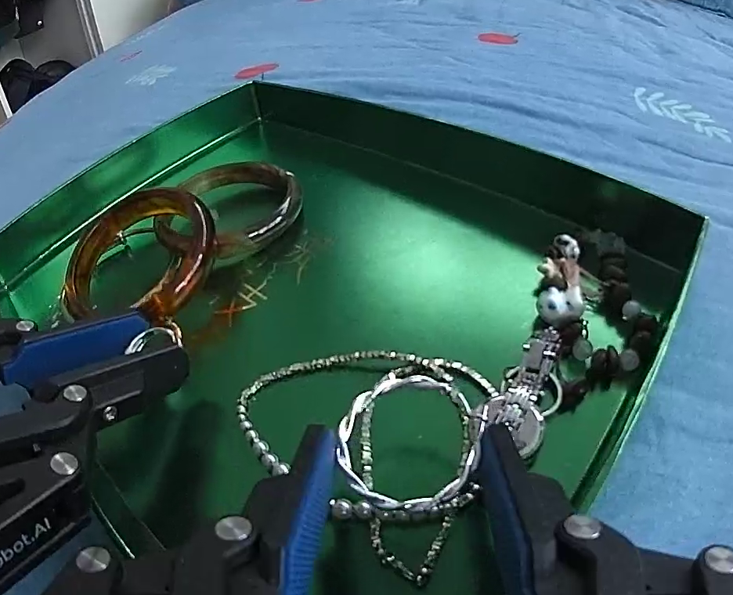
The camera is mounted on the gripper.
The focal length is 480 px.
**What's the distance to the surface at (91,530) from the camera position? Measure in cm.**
Roughly 13.0 cm from the viewpoint.

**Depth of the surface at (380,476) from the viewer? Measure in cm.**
Its depth is about 13.7 cm.

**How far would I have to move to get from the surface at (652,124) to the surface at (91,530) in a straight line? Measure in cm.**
The distance is about 40.6 cm.

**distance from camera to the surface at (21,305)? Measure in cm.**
Close to 21.8 cm.

